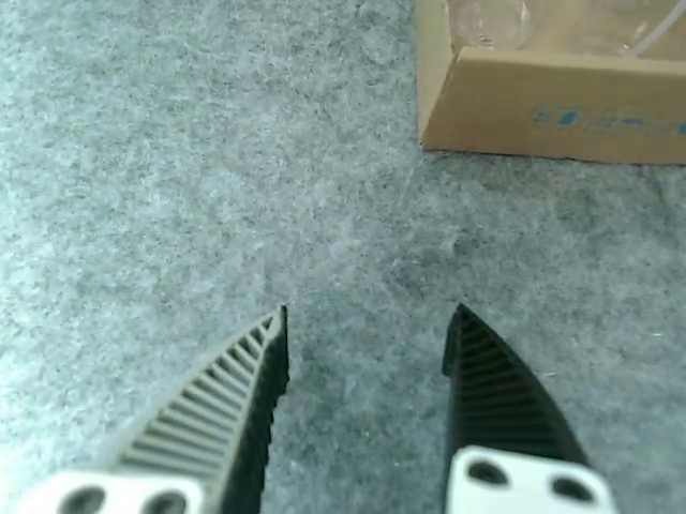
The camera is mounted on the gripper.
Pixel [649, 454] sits 16.7 centimeters from the camera.
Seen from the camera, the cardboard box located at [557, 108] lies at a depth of 17.9 centimeters.
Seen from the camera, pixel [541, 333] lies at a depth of 18.0 centimeters.
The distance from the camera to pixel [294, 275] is 18.5 centimeters.
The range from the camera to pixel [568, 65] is 15.8 centimeters.
